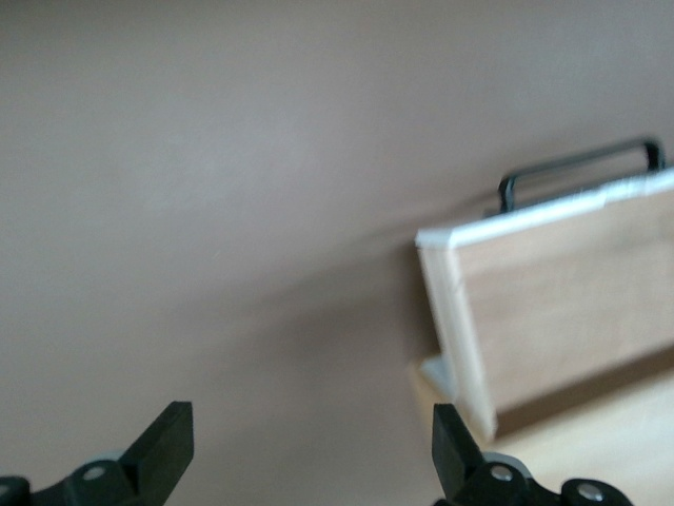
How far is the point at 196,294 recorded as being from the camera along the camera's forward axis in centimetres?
47.3

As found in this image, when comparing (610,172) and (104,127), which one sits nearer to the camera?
(104,127)

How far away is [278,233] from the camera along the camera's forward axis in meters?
0.481

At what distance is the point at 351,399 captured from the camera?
527 millimetres

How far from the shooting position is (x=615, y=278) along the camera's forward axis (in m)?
0.417

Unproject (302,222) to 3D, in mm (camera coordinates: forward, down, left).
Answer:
(485, -41, 44)

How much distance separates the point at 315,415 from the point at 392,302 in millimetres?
176

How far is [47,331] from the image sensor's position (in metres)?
0.450

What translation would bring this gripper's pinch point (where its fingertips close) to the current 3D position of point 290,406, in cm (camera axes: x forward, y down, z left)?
(34.8, 12.5, 5.3)

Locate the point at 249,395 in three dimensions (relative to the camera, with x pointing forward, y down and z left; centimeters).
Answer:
(49.8, 16.9, 11.2)

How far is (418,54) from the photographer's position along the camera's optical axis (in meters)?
0.479

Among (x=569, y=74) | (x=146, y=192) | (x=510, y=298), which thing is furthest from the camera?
(x=569, y=74)

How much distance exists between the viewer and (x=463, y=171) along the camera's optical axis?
510 millimetres

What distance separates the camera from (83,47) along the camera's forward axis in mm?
425

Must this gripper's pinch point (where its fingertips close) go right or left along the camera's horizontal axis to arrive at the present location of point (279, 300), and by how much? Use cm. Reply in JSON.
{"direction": "left", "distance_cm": 6.3}

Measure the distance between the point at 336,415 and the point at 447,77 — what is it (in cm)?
44.3

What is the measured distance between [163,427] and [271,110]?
399 mm

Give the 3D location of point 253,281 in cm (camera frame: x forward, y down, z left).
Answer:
(48.3, 2.9, 10.3)

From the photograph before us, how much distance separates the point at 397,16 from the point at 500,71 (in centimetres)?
14.3

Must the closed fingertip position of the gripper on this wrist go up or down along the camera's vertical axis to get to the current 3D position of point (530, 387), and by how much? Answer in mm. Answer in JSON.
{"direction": "down", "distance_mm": 70}

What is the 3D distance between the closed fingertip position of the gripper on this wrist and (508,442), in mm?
255

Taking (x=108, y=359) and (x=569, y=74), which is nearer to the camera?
(x=108, y=359)

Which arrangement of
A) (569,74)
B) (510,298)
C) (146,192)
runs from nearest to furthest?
1. (510,298)
2. (146,192)
3. (569,74)

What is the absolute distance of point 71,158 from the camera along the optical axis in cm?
43.4

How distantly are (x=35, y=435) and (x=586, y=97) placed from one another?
778 mm

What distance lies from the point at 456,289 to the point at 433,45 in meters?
0.307

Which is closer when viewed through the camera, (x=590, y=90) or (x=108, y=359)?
(x=108, y=359)
